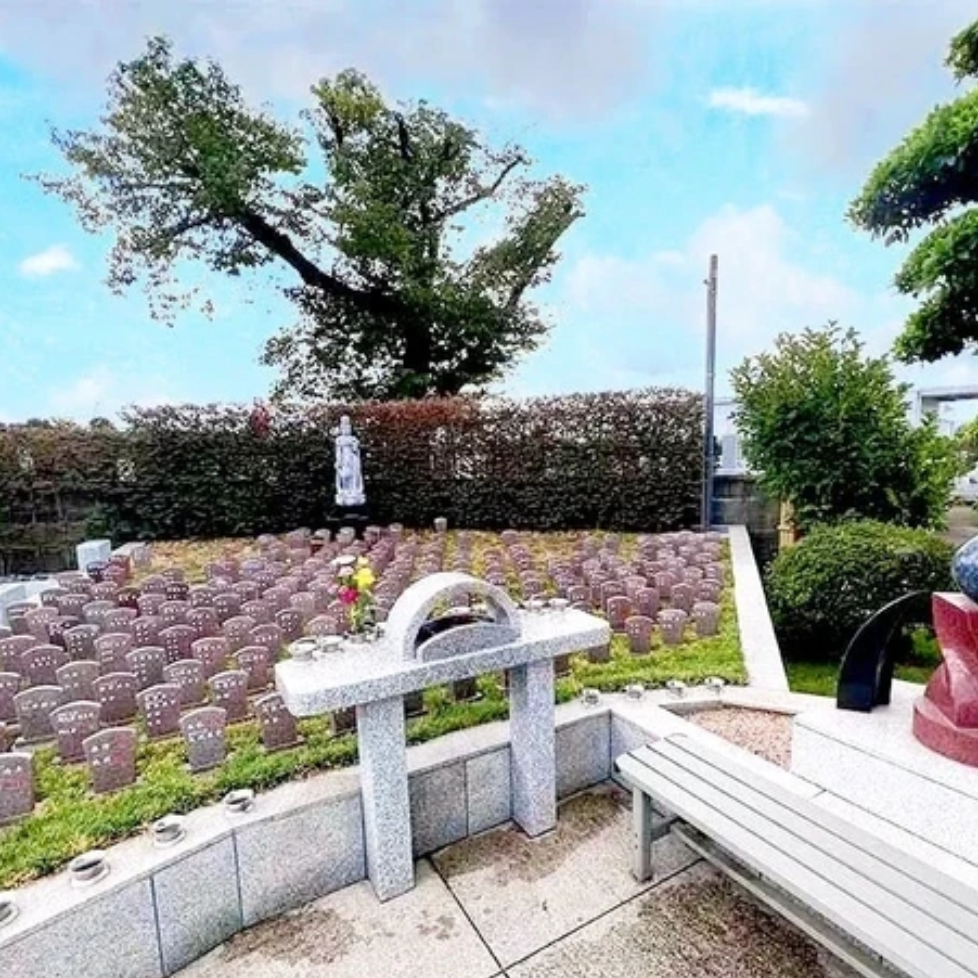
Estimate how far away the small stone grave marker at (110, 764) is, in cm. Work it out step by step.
Edge pixels: (110, 727), (110, 792)
Actual size across the view ~ 35.6 cm
Apparent size = 792 - 727 = 65 px
Focal length ~ 630 px
Distance = focal length * actual size / apparent size = 630 * 35.6 / 65 = 345.0 cm
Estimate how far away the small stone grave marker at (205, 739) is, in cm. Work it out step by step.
Edge pixels: (204, 706), (203, 771)
Actual size across the view ~ 37.6 cm
Apparent size = sqrt((204 - 203)**2 + (771 - 706)**2) = 65 px
Distance = focal length * actual size / apparent size = 630 * 37.6 / 65 = 364.4 cm
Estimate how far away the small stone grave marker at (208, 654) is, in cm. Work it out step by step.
Edge pixels: (208, 636), (208, 678)
Actual size across the view ~ 33.9 cm
Apparent size = 678 - 636 = 42 px
Distance = focal length * actual size / apparent size = 630 * 33.9 / 42 = 508.5 cm
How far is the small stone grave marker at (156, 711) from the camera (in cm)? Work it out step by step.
Edge pixels: (159, 683), (159, 739)
Actual size across the view ~ 36.6 cm
Apparent size = 739 - 683 = 56 px
Distance = focal length * actual size / apparent size = 630 * 36.6 / 56 = 411.8 cm
